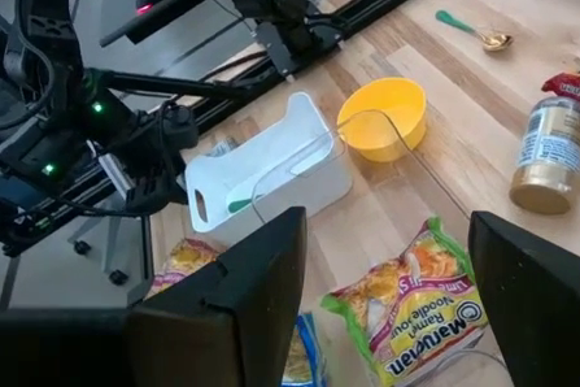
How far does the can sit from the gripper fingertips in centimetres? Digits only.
32
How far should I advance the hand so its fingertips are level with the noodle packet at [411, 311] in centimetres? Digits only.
19
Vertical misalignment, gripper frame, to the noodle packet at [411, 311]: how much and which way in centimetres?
down: 20
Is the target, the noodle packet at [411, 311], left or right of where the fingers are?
right
